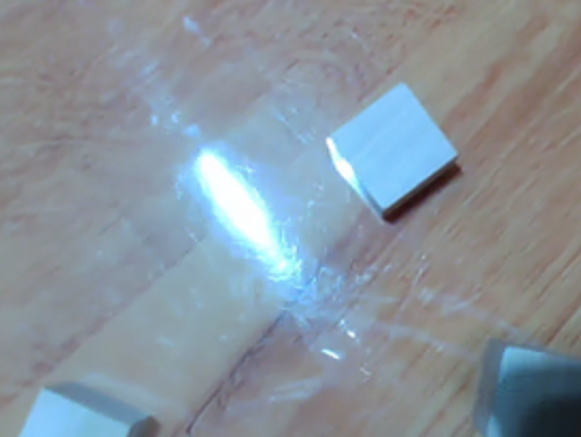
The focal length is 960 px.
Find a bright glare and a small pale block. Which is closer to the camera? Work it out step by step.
Bright glare: pixel (238, 208), depth ≈ 32.9 cm
Small pale block: pixel (395, 153), depth ≈ 29.9 cm
Depths: 29.9 < 32.9
Closer to the camera: small pale block
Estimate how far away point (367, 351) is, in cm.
32.9
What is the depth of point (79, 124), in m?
0.329
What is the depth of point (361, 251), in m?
0.329
